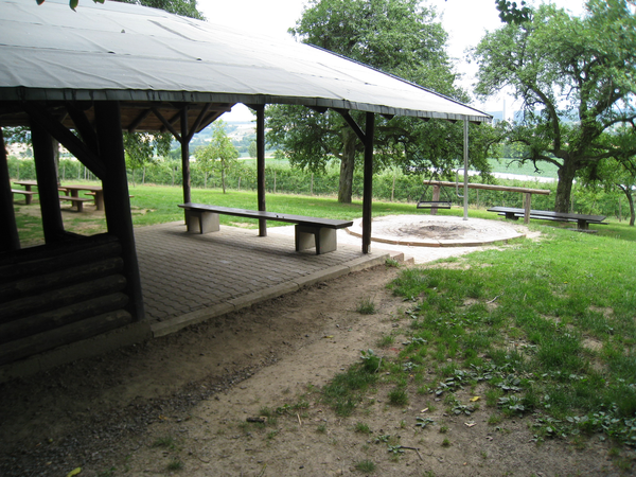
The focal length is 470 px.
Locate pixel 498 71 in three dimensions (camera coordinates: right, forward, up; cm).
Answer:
(641, 1656, 592)

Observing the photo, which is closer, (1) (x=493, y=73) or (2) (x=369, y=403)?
(2) (x=369, y=403)

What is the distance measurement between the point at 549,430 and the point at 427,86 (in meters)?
14.2

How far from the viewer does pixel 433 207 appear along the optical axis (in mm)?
12031

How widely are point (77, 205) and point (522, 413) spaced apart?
13.1 m

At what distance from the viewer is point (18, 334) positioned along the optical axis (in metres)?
3.46

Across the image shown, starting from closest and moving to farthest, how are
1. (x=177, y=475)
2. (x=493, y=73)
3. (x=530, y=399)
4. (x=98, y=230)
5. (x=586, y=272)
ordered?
(x=177, y=475) → (x=530, y=399) → (x=586, y=272) → (x=98, y=230) → (x=493, y=73)

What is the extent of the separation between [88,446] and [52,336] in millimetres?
1198

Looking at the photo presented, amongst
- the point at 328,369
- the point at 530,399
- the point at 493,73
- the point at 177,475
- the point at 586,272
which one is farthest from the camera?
the point at 493,73

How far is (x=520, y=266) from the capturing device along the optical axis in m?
6.82

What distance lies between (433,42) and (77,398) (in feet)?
59.7

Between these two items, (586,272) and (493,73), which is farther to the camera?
(493,73)

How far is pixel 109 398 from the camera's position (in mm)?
3355

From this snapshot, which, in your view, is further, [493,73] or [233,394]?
[493,73]

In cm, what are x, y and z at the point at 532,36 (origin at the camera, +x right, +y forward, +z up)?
(739, 1608, 695)

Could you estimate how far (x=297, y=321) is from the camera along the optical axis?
487 cm

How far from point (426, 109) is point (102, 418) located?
17.2 ft

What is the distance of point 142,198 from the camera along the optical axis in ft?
55.7

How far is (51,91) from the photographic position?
9.70ft

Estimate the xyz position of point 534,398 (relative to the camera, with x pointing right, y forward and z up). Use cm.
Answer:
(145, 312, -107)

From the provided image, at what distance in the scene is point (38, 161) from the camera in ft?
20.2

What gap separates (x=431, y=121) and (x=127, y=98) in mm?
13481

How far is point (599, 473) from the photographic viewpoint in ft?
8.03
